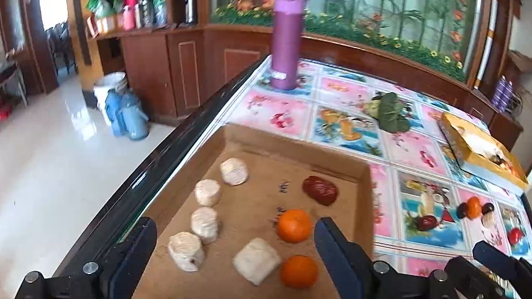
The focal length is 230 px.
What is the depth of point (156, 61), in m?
1.361
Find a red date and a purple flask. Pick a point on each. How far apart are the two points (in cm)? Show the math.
Red date: at (321, 190), depth ≈ 24.3 cm
Purple flask: at (290, 1), depth ≈ 35.9 cm
Difference across the image ≈ 33.4 cm
Depth difference = 35.9 - 24.3 = 11.6 cm
Distance = √(difference across the image² + depth difference²) = √(33.4² + 11.6²) = 35.4 cm
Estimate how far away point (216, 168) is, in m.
0.295
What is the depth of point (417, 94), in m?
0.483
